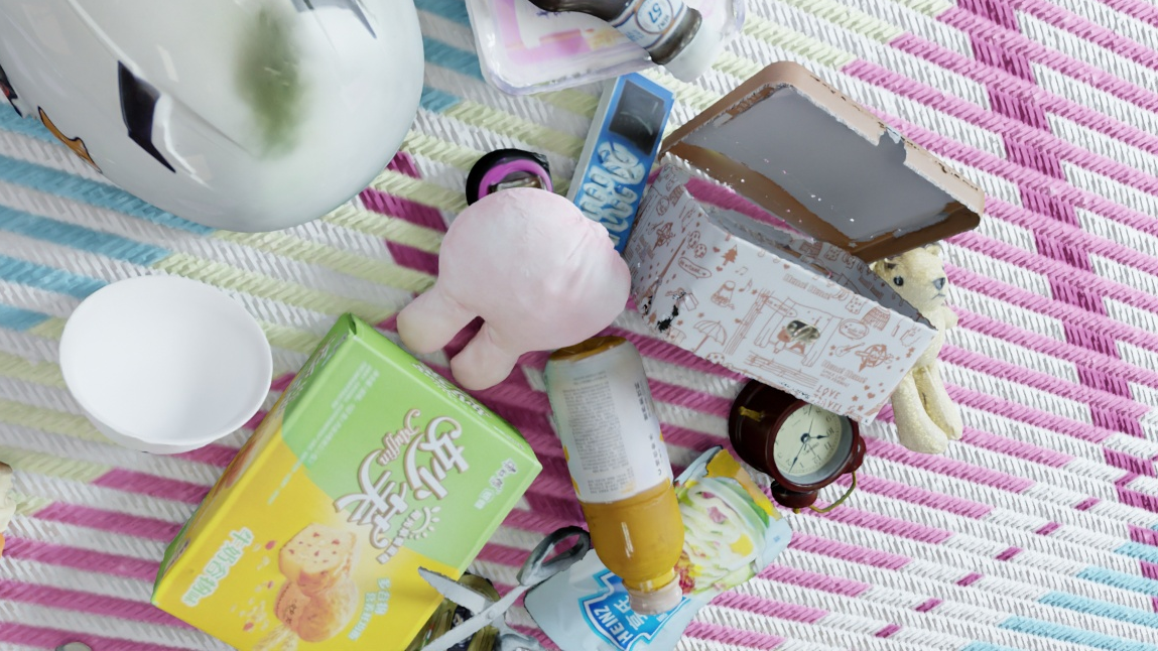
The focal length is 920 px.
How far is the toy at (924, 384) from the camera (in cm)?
68.3
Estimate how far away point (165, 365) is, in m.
0.525
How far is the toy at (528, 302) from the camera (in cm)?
58.9
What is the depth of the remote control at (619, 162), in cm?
61.2
